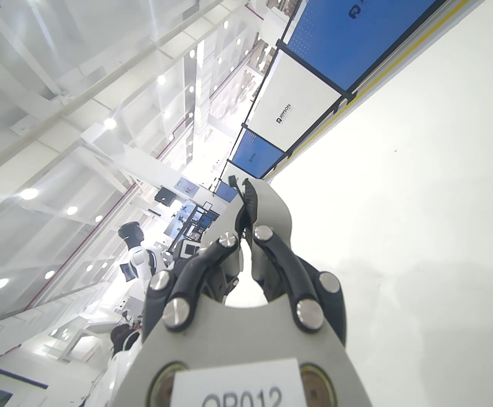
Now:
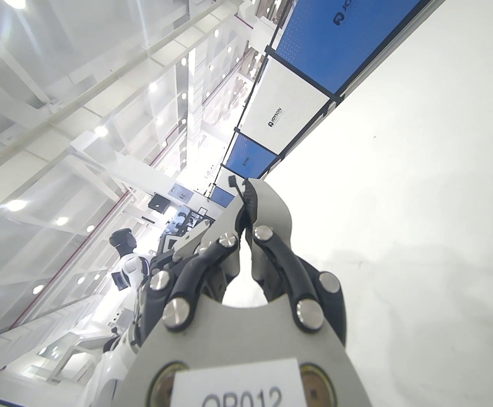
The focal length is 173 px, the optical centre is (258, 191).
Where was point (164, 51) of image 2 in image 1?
[173, 42]
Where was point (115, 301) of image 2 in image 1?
[122, 289]
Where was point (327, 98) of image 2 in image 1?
[338, 94]
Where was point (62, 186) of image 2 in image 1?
[73, 176]
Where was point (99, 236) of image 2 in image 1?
[107, 226]
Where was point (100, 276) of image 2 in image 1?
[108, 264]
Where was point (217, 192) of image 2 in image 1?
[222, 187]
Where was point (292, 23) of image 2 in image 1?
[305, 16]
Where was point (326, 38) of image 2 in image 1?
[340, 32]
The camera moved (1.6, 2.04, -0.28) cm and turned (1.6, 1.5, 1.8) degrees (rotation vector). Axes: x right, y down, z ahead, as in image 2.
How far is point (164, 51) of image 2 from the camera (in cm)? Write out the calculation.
Match in image 1: (173, 42)
Lens distortion: small
Corrected for the turn = (173, 42) rotated by (-1.6, -1.5, -1.8) degrees = (165, 51)
Shift in x = 165 - 164 = 1 px, too small to triangulate
Depth by eye ≈ 357.5 cm
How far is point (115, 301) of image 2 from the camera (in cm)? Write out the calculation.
Match in image 1: (122, 289)
Lens distortion: small
Corrected for the turn = (122, 289) rotated by (-1.6, -1.5, -1.8) degrees = (115, 302)
Shift in y = 302 - 301 = 1 px, too small to triangulate
Depth by eye ≈ 408.8 cm
